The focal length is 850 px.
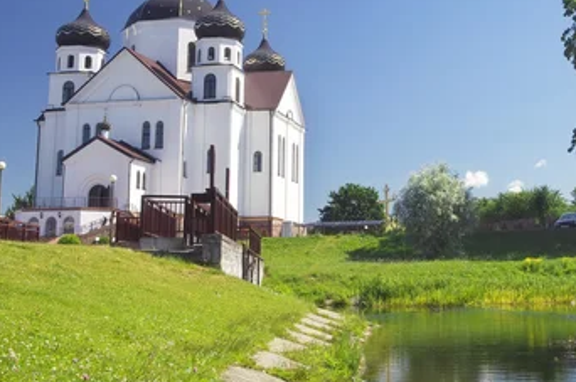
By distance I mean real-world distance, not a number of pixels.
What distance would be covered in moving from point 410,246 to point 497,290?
751 inches

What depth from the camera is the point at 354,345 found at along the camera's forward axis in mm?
16402

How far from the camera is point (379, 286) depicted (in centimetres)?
3290

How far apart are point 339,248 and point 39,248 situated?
34797 mm

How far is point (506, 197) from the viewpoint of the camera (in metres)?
71.4

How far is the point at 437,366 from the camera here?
50.8ft

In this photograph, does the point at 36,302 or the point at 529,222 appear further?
the point at 529,222

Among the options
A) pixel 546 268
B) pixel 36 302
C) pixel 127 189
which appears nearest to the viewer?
pixel 36 302

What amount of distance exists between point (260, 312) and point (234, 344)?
562 cm

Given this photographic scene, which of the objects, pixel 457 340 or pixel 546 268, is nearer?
pixel 457 340

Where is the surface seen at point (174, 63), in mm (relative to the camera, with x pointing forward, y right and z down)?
(62321, -8229, -9321)

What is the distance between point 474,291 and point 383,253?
17367mm

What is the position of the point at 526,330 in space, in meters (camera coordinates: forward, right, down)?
(21.58, 6.11, 3.59)

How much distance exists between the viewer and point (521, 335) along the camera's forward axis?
20.3 meters

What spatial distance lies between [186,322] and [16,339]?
14.2ft

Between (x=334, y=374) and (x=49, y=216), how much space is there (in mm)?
37935

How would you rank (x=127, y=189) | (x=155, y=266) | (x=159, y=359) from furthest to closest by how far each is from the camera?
(x=127, y=189) > (x=155, y=266) > (x=159, y=359)

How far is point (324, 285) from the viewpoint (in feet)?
110

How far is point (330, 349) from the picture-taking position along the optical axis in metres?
15.1

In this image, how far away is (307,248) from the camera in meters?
51.0

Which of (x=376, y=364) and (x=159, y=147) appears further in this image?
(x=159, y=147)

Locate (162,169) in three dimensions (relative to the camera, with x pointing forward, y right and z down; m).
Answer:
(55.53, -8.01, -1.43)

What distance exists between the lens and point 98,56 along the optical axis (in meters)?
60.8
